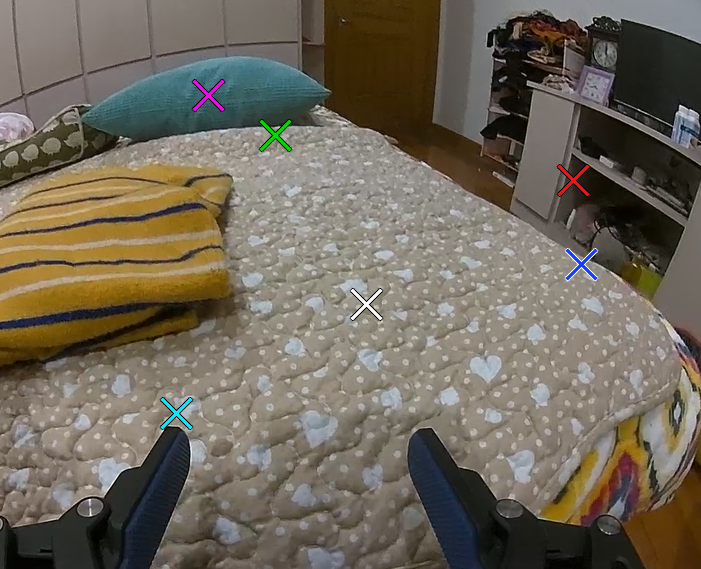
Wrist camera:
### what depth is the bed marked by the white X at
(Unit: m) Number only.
0.224

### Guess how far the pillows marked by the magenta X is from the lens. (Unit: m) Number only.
0.532

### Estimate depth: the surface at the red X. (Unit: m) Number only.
1.396

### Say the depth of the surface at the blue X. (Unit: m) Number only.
0.266

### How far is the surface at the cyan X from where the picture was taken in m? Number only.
0.152

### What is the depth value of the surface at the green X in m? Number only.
0.513

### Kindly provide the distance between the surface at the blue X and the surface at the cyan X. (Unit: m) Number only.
0.307

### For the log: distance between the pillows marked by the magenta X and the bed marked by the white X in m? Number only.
0.510

